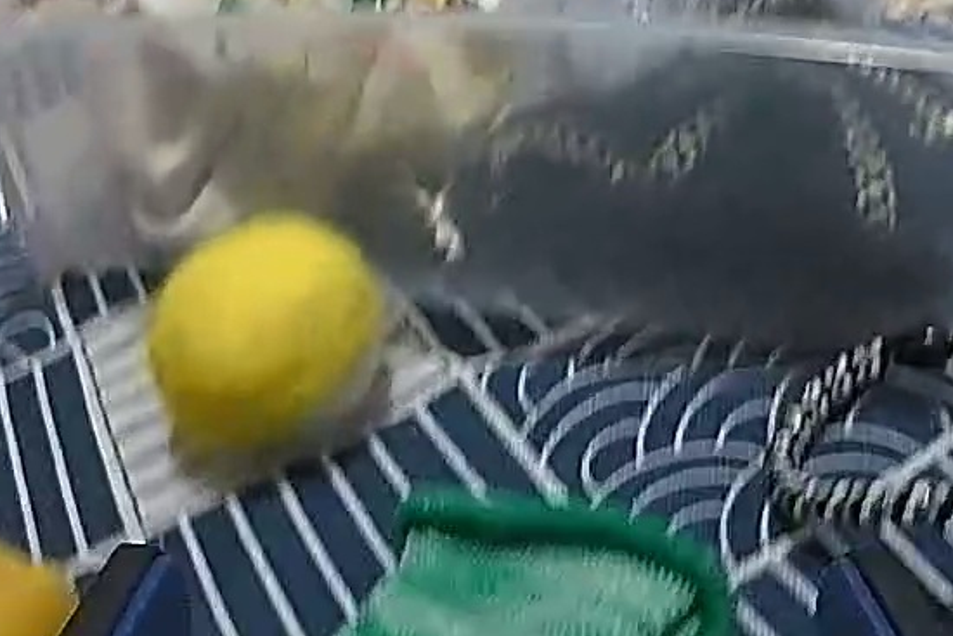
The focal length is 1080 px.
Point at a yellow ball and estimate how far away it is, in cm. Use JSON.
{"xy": [271, 314], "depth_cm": 19.2}
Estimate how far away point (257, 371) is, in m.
0.190
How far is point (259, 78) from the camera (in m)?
0.207
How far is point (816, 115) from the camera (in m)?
0.174
